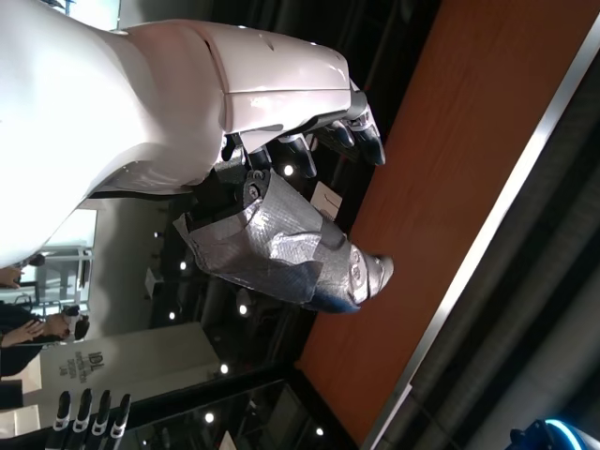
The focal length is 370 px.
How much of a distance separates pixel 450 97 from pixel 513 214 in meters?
2.35

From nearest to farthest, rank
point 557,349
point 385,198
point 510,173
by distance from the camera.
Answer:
point 510,173
point 385,198
point 557,349

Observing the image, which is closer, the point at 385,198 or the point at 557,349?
the point at 385,198

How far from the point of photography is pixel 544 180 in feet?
8.17

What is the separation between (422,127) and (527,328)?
2451mm

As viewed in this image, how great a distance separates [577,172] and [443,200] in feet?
7.58

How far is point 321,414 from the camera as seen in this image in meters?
0.82

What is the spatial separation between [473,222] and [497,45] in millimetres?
273

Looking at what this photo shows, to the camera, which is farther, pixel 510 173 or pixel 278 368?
pixel 278 368

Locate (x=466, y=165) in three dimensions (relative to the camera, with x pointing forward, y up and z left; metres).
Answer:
(0.593, 0.096, -0.253)

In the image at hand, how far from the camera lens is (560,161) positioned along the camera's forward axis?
7.955 feet

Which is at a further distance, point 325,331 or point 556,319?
point 556,319

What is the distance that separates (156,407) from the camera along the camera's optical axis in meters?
0.74

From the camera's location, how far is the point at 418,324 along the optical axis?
657mm

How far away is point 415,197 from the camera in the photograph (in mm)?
673

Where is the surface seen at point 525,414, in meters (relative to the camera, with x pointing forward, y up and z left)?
(2.538, -1.317, -1.500)

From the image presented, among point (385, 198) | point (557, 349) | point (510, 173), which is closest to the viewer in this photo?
point (510, 173)

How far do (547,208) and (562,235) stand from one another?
0.671 feet

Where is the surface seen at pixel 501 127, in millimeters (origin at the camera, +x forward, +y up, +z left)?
(550, 147, -287)

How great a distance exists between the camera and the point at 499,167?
55.0cm

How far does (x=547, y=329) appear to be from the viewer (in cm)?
244.7

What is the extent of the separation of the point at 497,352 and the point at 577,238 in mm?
975

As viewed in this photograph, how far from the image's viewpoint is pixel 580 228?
2.33 meters
